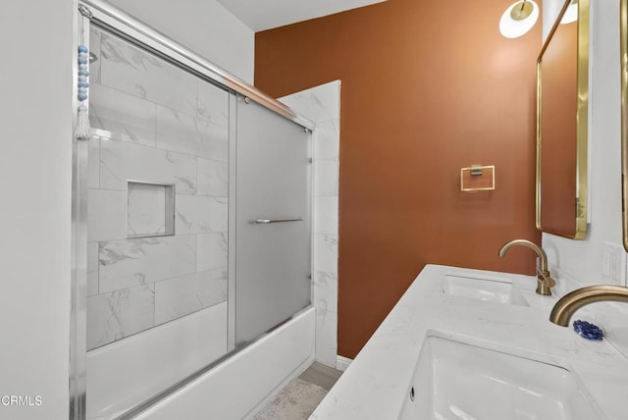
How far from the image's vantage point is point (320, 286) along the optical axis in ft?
6.74

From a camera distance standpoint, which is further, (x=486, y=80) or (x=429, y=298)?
(x=486, y=80)

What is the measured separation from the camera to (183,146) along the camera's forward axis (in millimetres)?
1790

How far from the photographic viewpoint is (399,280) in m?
1.75

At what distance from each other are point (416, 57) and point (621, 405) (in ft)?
5.89

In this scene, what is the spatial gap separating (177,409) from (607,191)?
63.5 inches

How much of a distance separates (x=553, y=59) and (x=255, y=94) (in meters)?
1.38

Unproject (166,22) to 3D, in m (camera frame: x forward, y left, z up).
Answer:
(1.72, 0.91, 1.16)

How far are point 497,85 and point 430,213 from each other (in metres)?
0.76

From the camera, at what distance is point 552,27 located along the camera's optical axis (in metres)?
1.15

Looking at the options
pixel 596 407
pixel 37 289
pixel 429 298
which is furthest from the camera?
pixel 429 298

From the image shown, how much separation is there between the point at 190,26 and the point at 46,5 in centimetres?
150

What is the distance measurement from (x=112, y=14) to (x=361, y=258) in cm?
169

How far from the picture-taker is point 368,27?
1899 millimetres

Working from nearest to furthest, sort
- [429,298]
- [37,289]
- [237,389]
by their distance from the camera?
[37,289], [429,298], [237,389]

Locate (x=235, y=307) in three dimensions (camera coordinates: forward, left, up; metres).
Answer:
(1.54, 0.44, -0.54)

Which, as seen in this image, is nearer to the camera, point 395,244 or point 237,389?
point 237,389

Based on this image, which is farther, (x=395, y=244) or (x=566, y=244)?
(x=395, y=244)

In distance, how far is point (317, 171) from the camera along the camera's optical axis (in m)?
2.08

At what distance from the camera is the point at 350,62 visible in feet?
6.43

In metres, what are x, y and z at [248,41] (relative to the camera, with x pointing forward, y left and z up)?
(2.34, 0.55, 1.41)

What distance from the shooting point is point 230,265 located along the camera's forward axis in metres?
1.57

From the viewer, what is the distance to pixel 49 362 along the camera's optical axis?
64 centimetres
